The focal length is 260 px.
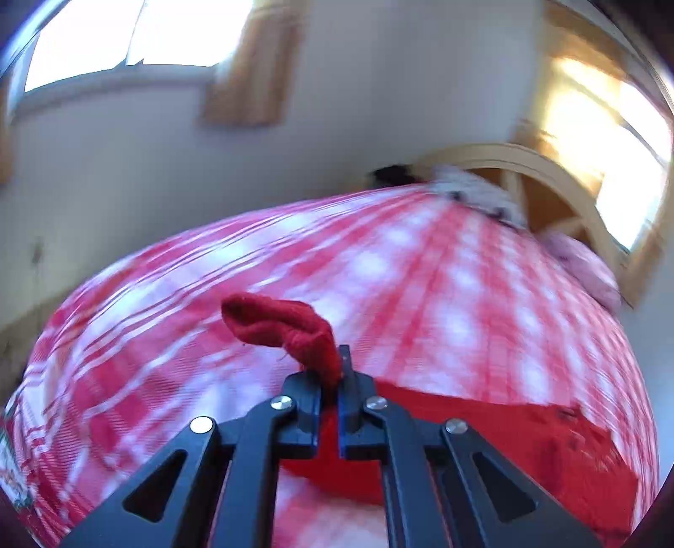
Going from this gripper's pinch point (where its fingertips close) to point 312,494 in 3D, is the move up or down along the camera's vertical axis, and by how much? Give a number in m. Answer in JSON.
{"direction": "down", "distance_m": 0.116}

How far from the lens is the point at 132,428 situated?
134 mm

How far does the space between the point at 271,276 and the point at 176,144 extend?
0.929m

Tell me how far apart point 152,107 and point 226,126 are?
37.2 centimetres

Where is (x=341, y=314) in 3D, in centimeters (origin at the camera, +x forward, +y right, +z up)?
(30.1, 1.5, -3.2)

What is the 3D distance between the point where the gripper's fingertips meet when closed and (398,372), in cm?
15.3

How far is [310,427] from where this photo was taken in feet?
0.234

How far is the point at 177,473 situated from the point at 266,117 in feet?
3.919

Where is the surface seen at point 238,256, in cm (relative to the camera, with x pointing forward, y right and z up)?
(34.2, -12.6, 4.3)

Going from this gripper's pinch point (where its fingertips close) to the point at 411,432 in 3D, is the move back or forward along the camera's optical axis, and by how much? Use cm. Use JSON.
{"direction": "back", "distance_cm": 6.7}

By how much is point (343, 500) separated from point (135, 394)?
0.614ft

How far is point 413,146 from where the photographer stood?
62.50 inches

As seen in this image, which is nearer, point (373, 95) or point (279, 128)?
point (279, 128)

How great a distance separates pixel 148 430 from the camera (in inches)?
5.49

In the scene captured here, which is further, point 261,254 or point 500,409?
point 261,254

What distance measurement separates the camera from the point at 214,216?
1159mm

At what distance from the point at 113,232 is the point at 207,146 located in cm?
54.7

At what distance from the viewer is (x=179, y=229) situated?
1.041m

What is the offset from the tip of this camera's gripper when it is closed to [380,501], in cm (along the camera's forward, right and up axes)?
(1.5, 4.0, -13.1)

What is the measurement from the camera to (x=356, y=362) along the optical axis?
0.251 m

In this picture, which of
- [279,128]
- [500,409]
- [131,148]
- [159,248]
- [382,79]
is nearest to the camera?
[500,409]

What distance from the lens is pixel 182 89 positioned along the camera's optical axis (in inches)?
26.26

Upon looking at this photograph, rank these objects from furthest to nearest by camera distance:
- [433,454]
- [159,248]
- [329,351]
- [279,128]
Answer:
[279,128] > [159,248] > [329,351] > [433,454]

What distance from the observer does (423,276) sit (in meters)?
0.432

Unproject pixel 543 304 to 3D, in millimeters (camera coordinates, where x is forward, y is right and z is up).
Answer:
(503, 562, -44)

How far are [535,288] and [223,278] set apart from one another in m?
0.781

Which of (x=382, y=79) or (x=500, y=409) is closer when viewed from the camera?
(x=500, y=409)
